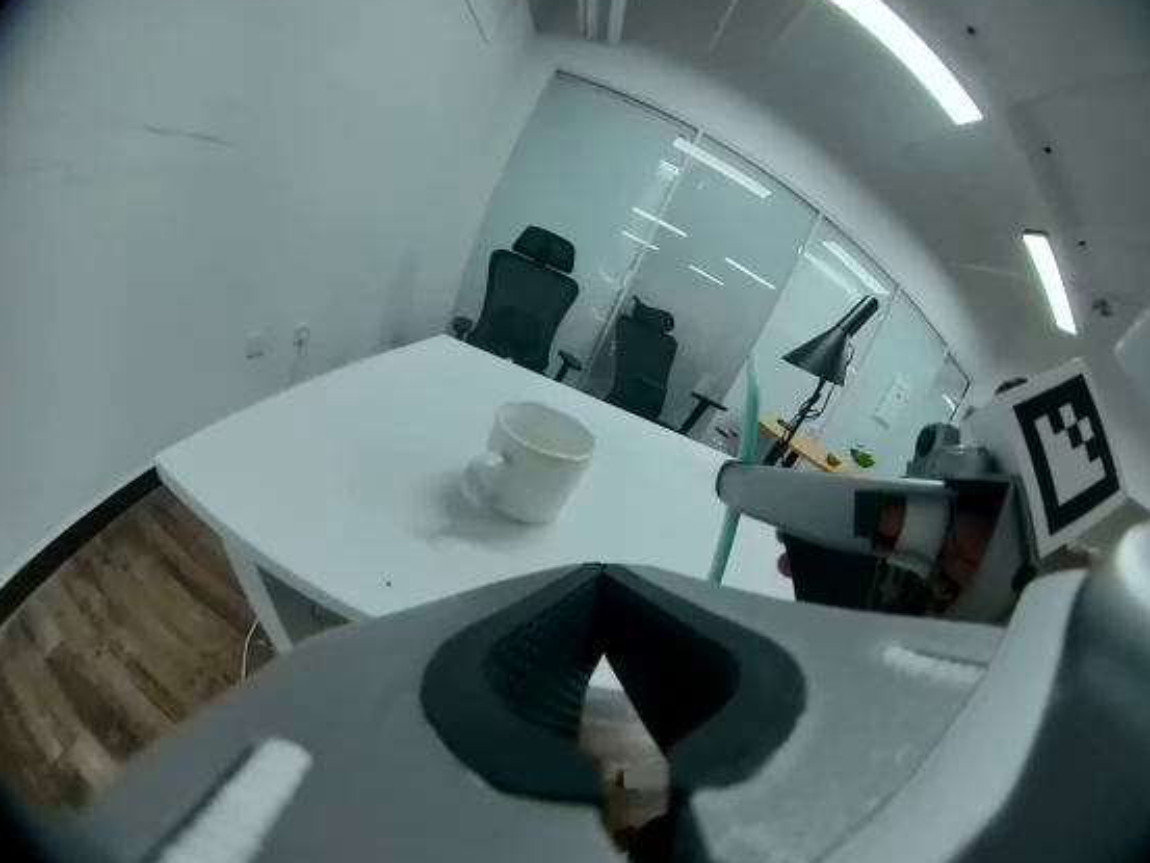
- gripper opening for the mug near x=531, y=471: 8.0 cm
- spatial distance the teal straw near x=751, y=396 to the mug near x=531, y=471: 16.8 cm
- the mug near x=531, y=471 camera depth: 24.2 cm
